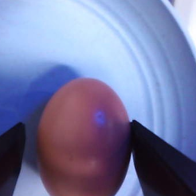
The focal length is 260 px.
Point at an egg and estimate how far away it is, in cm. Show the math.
Location: (84, 139)
Edges: (37, 140), (130, 140)
Span in pixels = 130 − 37 = 93 px
Physical span ≈ 4.0 cm
Depth = focal length × physical span / span in pixels = 260 × 4.0 / 93 = 11.2 cm
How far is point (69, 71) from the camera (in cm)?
15.4
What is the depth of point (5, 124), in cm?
14.4
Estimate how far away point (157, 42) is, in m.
0.159
